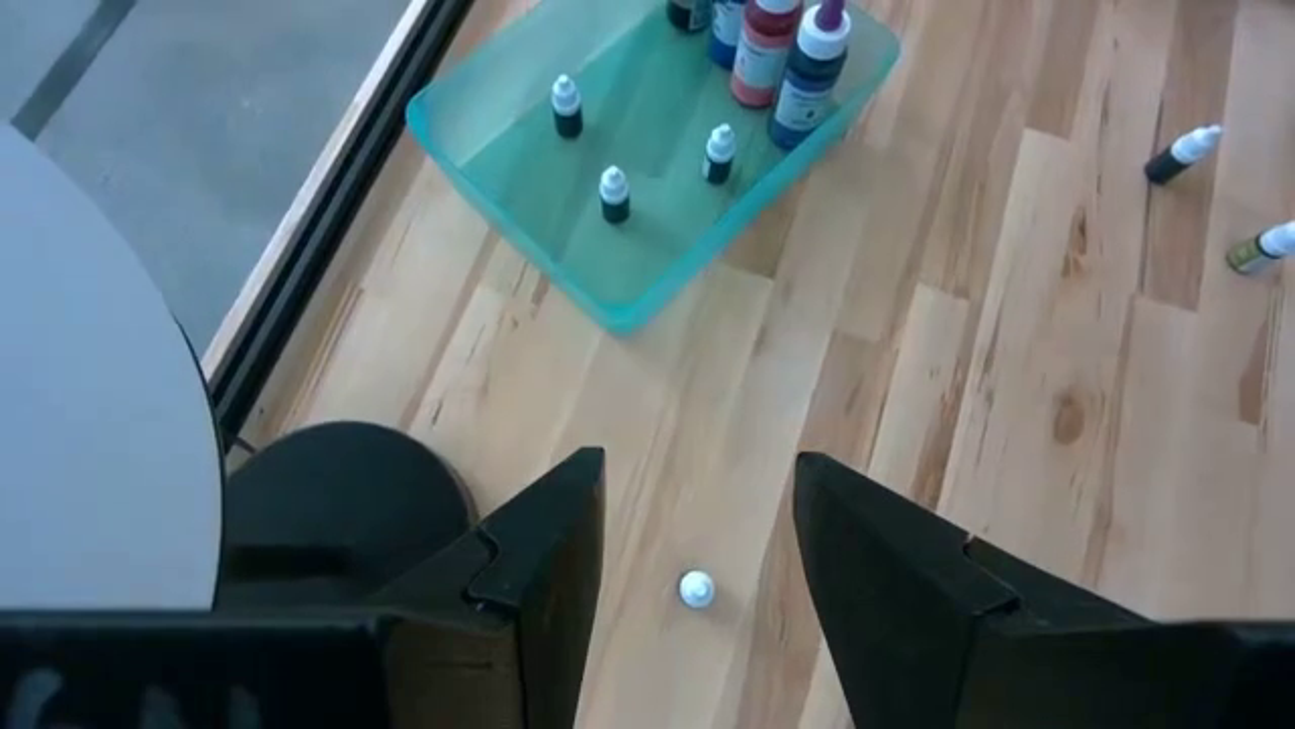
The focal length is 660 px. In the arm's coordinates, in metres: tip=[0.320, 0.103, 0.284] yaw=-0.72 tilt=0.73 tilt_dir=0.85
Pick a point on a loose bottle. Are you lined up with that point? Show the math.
Loose bottle: pixel (697, 590)
Where the gripper would land if lowered straight down: (675, 590)
Gap right in the picture ≈ 0.011 m
Gap up in the picture ≈ -0.001 m
Picture right, in the arm's axes = (cos(yaw), sin(yaw)) = (cos(-0.72), sin(-0.72)) = (0.752, -0.659)
Picture up, in the arm's axes = (-sin(yaw), cos(yaw)) = (0.659, 0.752)
Move = gap right · picture right + gap up · picture up = 0.011 · (0.752, -0.659) + (-0.001) · (0.659, 0.752) = (0.008, -0.008) m
Target = tip + move = (0.320, 0.103) + (0.008, -0.008) = (0.328, 0.095) m
Distance to move = √(0.008² + (-0.008)²) = 0.011 m
Lined up (within 0.02 m)? 0.011 < 0.02, so yes
